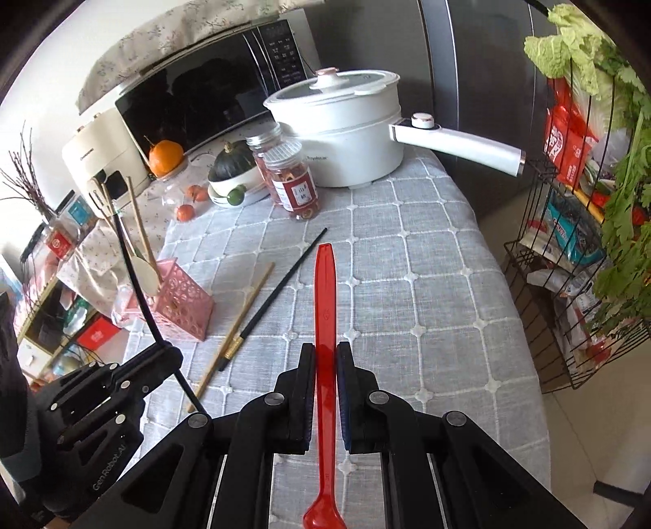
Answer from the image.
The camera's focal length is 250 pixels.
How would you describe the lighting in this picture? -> Bright, soft indoor light
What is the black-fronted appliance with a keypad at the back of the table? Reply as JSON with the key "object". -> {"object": "microwave oven"}
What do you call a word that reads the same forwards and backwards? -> A word that reads the same in both directions is called a palindrome.
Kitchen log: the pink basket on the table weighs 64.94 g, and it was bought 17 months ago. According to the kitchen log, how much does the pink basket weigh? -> 64.94 g
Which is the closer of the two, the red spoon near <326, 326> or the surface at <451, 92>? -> the red spoon near <326, 326>
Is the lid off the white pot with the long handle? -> No, the lid is on the pot.
